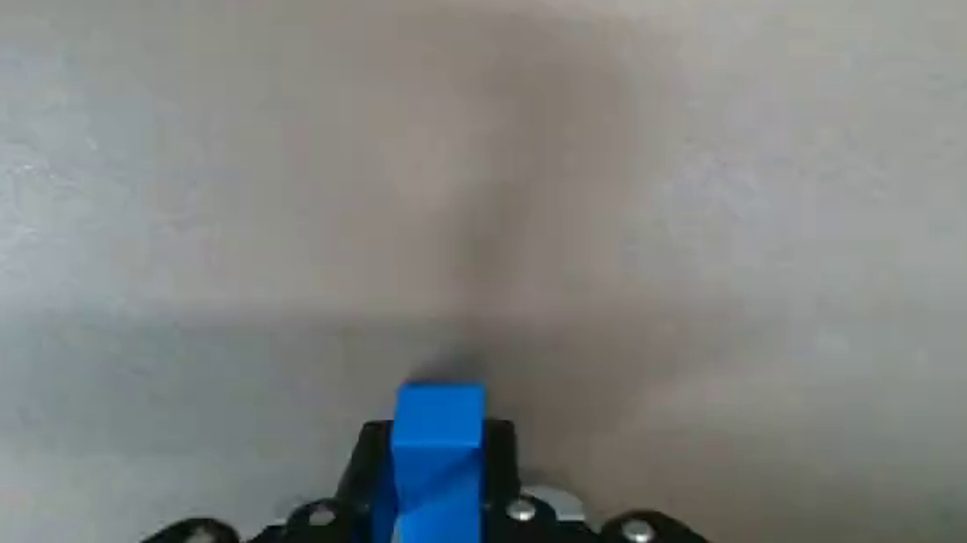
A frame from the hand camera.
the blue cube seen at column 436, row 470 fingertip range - 1.7 cm.
